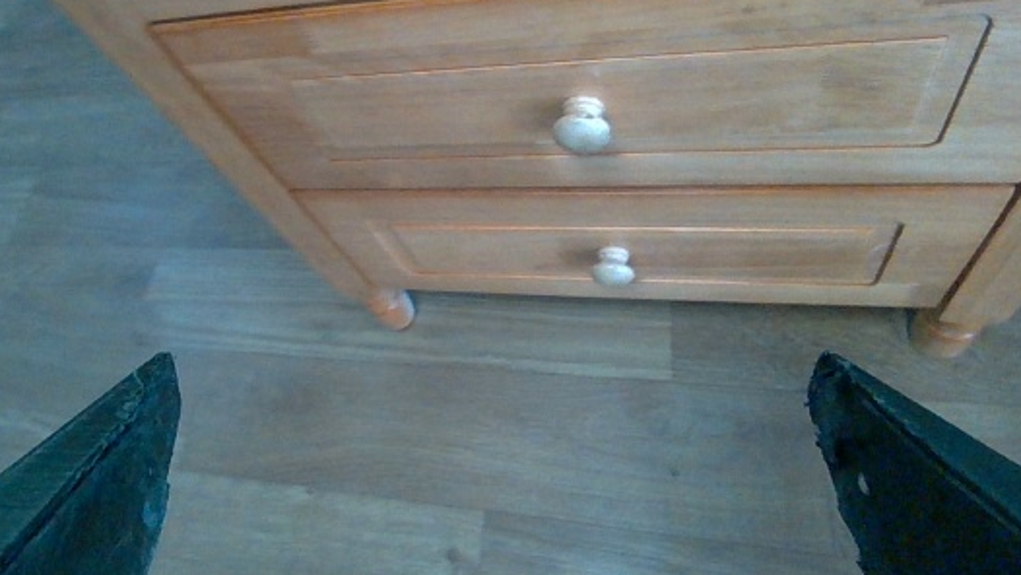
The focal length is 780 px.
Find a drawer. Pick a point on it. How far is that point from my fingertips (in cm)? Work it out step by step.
Where the fingertips would meet: pixel (476, 373), depth ≈ 10.0 cm
Drawer: pixel (884, 247), depth ≈ 40.9 cm
Ahead = object depth − fingertip depth = 40.9 − 10.0 = 30.9 cm
Right of the fingertips ≈ 24.2 cm
Down from the fingertips ≈ 0.3 cm
Distance = √(ahead² + right² + down²) = √(30.9² + 24.2² + 0.3²) = 39.2 cm
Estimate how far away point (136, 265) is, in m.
0.820
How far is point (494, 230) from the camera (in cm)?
46.6
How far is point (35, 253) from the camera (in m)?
0.879
